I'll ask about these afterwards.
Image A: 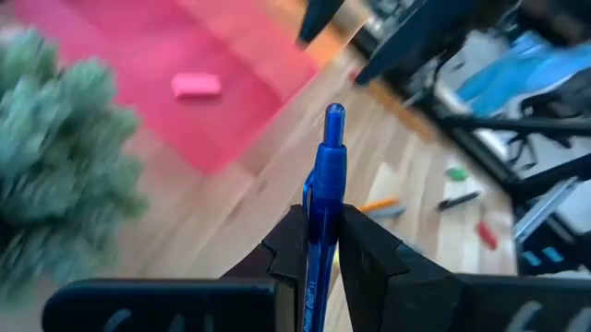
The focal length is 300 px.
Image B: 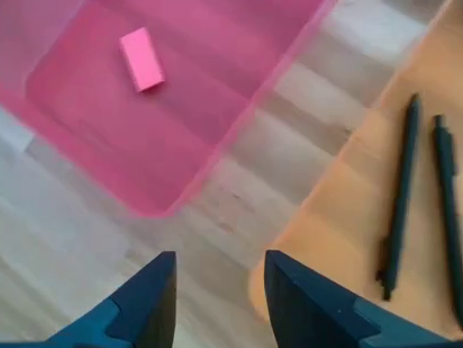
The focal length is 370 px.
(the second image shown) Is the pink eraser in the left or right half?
left
